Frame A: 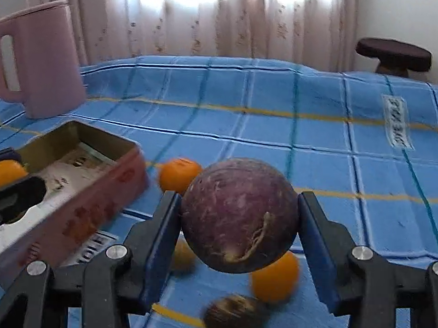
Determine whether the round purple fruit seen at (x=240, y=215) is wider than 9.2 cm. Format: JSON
{"value": false}

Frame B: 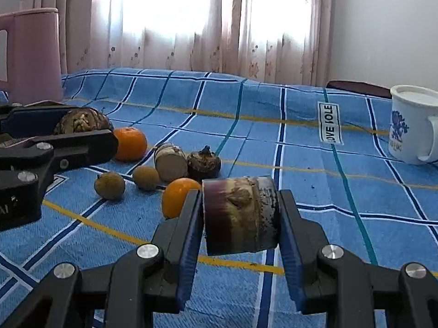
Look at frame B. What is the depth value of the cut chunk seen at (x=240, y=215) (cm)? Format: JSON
{"value_cm": 10.3}

